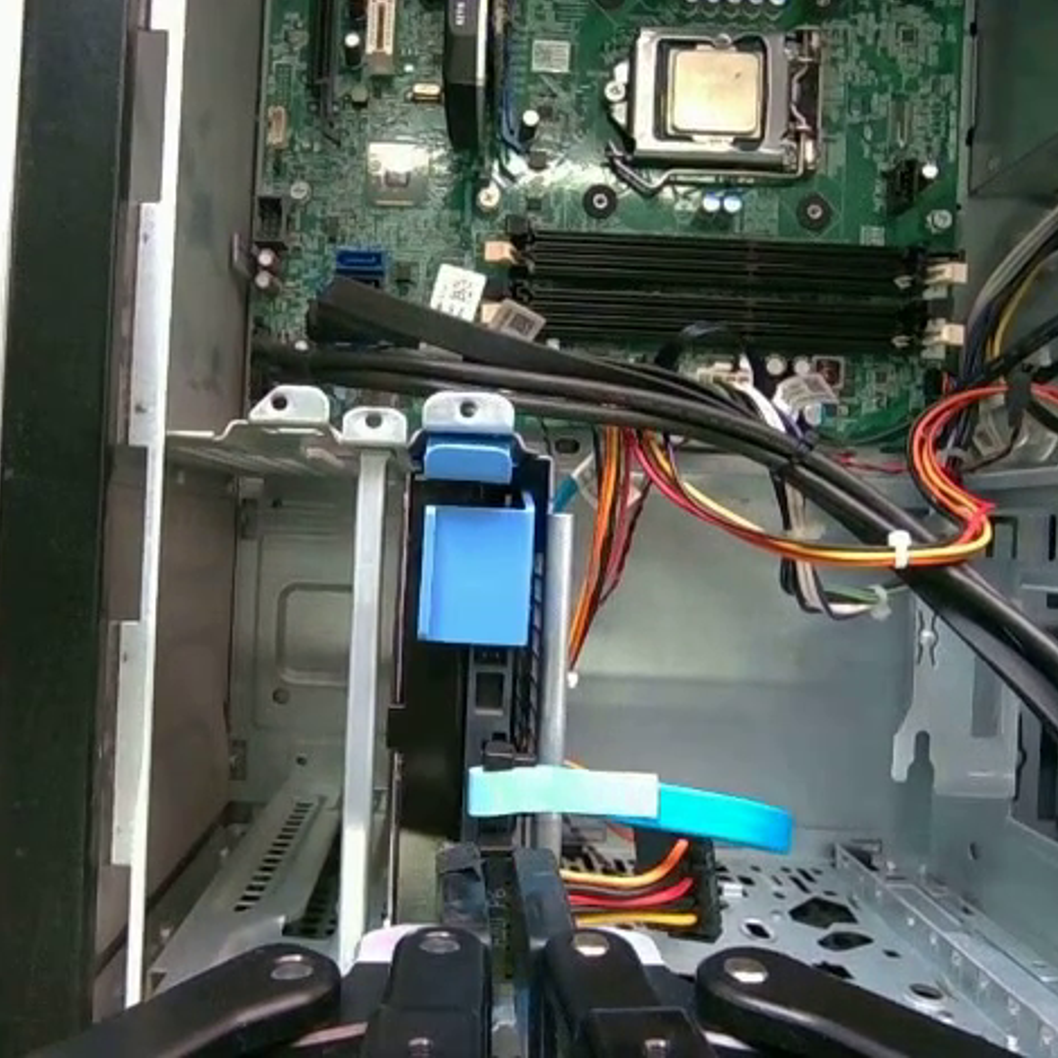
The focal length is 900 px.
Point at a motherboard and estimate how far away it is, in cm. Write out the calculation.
Pixel: (612, 165)
Edge pixels: (258, 201), (955, 208)
Apparent size = sqrt((955 - 258)^2 + (208 - 201)^2) = 697 px
Real size ≈ 24.4 cm
Distance from the camera = focal length * real size / apparent size = 900 * 24.4 / 697 = 31.5 cm
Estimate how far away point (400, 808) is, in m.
0.175
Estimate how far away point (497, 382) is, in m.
0.239
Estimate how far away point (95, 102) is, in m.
0.154
